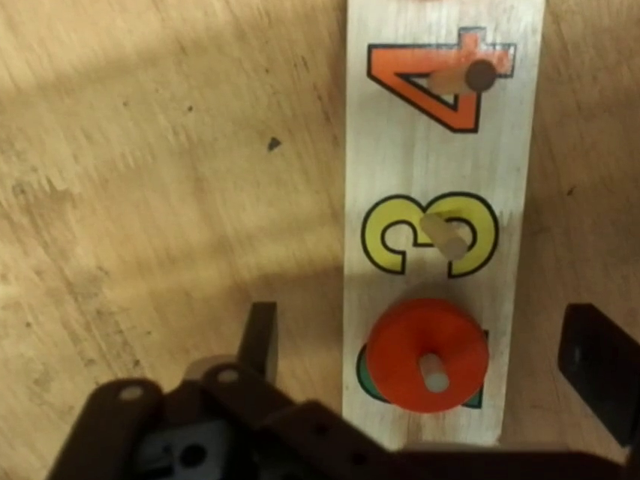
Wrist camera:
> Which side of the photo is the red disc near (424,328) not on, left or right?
Left.
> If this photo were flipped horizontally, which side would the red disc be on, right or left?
Left.
